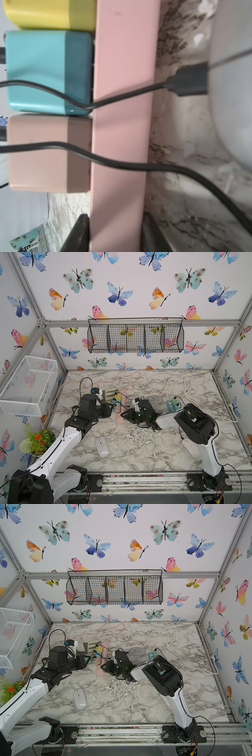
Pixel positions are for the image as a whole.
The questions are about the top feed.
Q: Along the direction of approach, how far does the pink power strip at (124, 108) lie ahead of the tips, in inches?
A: 0.4 inches.
